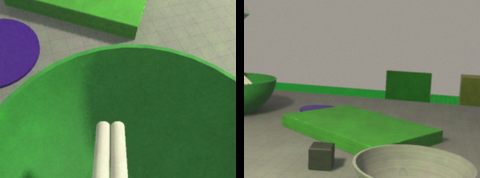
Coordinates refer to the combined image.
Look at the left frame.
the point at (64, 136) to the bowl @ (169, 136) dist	0.085 metres
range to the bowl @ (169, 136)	0.190 metres
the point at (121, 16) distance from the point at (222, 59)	0.120 metres
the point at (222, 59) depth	0.247 metres
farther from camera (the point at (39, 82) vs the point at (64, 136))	the point at (64, 136)
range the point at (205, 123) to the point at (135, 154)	0.060 metres
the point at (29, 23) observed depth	0.244 metres
